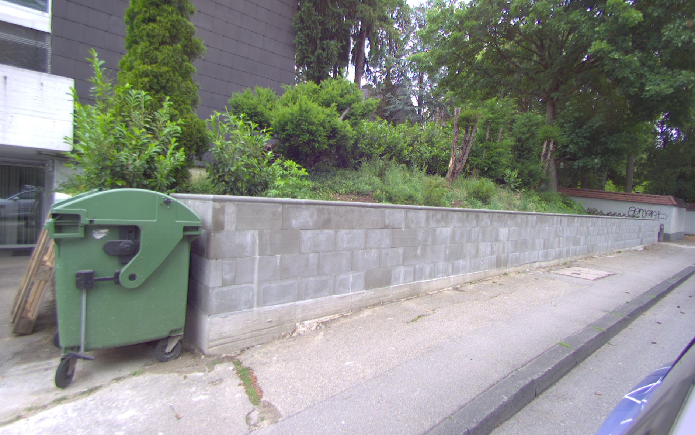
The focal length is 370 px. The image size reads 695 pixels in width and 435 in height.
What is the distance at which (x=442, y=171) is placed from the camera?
38.0ft

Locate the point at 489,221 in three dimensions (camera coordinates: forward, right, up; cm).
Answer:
(661, 255, -6)

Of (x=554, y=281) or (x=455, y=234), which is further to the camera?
(x=554, y=281)

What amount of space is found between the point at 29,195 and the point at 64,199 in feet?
27.9

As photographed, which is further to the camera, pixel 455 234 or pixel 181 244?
pixel 455 234

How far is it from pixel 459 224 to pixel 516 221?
207 centimetres

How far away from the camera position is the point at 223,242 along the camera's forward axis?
11.0 ft

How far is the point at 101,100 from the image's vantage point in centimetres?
421

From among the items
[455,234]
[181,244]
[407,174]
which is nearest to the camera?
[181,244]

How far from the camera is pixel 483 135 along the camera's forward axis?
1217 centimetres

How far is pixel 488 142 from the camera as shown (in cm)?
1201

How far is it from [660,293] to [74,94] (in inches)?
363

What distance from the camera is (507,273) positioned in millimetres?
7105

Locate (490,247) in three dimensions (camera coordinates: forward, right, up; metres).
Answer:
(6.70, 2.61, -0.53)

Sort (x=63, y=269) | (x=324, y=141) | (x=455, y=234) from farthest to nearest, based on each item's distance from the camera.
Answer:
1. (x=324, y=141)
2. (x=455, y=234)
3. (x=63, y=269)

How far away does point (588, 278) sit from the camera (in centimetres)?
718

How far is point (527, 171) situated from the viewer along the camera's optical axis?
43.1 ft

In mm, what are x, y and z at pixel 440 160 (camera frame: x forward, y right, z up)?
(11501, 2905, 1731)

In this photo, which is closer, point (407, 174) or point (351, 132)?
point (351, 132)

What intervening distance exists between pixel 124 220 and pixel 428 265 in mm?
4051

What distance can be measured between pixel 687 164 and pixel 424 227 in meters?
21.8

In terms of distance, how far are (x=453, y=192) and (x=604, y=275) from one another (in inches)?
142

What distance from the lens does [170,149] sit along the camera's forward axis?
430cm
